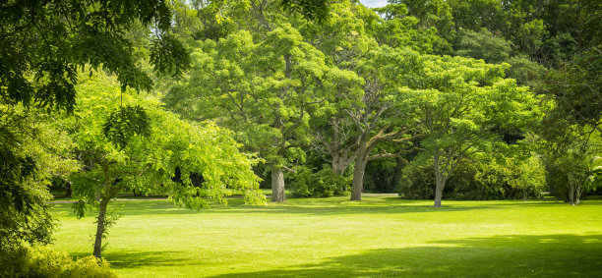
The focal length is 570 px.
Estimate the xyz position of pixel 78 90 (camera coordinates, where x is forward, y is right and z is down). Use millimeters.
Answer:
(12875, -5039, -1090)

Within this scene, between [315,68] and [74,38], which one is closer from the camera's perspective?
[74,38]

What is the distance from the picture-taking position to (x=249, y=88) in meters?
37.3

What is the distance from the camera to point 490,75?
3647 cm

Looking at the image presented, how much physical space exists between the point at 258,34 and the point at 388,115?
38.0 ft

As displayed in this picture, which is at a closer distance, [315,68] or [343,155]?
[315,68]

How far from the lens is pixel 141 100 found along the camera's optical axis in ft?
43.3

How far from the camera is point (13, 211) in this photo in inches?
379

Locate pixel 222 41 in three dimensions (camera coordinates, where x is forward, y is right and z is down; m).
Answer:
(38.88, -5.34, -6.65)

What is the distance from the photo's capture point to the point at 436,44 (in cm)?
5334

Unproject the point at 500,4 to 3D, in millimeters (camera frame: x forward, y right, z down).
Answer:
(61625, 21564, -14589)

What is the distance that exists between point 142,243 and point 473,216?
51.1ft

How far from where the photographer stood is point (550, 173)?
113 feet

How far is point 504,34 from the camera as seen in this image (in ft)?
202

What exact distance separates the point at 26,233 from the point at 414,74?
1162 inches

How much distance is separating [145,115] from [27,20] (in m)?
2.32

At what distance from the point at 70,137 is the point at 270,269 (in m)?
5.31

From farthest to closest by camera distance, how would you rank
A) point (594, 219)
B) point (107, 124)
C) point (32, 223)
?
point (594, 219) > point (32, 223) > point (107, 124)

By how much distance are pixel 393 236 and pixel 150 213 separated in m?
17.3

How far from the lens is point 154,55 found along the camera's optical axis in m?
8.33

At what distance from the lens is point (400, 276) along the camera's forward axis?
11648 millimetres

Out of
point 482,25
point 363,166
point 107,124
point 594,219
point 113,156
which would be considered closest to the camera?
point 107,124
